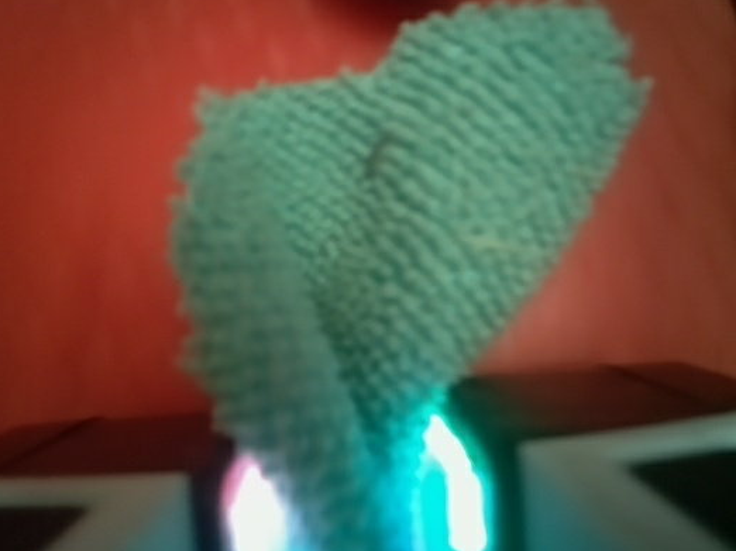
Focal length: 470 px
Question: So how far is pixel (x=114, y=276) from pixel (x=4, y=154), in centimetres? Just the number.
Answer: 2.8

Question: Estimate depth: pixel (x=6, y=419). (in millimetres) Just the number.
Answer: 69

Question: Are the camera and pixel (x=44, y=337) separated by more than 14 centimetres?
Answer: No.

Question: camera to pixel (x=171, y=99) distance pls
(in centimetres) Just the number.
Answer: 7.1

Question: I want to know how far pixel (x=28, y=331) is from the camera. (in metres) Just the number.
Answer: 0.070

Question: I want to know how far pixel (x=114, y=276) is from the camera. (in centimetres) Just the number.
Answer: 7.0

